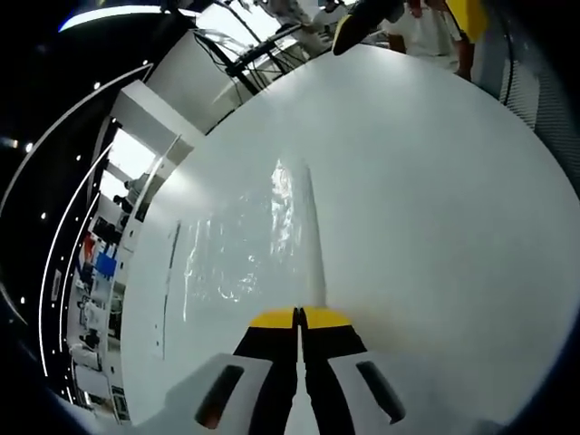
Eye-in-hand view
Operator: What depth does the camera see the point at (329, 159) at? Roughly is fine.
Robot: 20 cm.
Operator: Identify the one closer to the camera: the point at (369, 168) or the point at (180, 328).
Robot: The point at (369, 168).
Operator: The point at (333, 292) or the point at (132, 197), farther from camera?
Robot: The point at (132, 197).
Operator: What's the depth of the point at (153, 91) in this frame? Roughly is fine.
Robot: 299 cm.
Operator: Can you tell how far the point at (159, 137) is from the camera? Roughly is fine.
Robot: 319 cm.
